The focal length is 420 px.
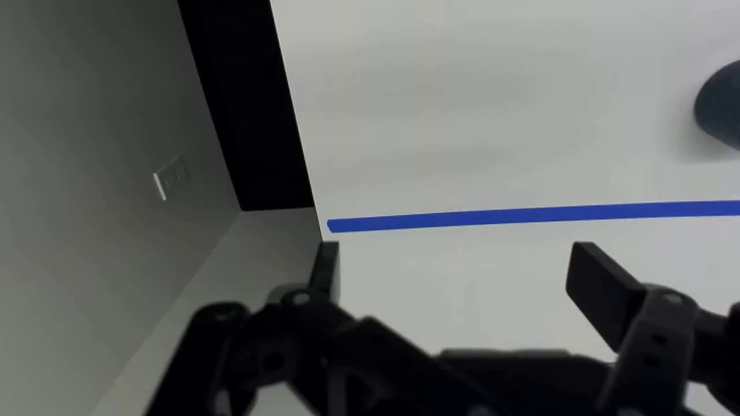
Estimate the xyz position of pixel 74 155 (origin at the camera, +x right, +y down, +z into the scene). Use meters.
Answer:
(-0.545, -0.100, 0.778)

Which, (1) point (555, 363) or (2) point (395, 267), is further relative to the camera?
(2) point (395, 267)

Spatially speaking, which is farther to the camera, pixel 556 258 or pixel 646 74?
pixel 556 258

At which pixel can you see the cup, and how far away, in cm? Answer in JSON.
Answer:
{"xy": [722, 107], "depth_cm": 47.3}

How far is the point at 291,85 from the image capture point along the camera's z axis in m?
0.540

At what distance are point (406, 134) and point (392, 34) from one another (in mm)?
123

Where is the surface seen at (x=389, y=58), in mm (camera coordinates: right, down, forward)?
(21, -183, 510)

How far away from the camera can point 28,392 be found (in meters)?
0.646

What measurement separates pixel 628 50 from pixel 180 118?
100.7 centimetres

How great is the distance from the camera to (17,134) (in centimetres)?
67.7

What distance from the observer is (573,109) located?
0.519 m

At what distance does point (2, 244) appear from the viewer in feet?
2.086

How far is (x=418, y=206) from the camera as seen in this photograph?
0.608m

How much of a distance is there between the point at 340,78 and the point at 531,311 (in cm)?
46.8

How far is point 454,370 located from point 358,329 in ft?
0.074

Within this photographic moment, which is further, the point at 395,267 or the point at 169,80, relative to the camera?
the point at 169,80

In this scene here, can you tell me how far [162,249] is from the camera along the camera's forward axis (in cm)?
97.7

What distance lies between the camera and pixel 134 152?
0.929 meters
